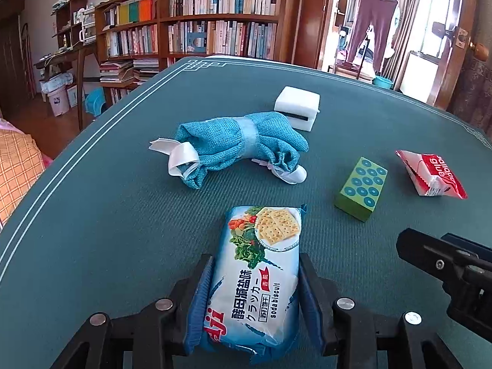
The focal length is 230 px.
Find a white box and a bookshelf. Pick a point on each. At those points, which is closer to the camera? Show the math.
White box: pixel (297, 104), depth ≈ 22.9 cm
Bookshelf: pixel (281, 37), depth ≈ 92.9 cm
Compare the depths: 22.9 < 92.9
Answer: white box
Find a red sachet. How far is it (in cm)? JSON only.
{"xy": [432, 177], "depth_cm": 17.1}
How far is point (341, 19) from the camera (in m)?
2.09
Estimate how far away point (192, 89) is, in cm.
30.8
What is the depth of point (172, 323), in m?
0.07
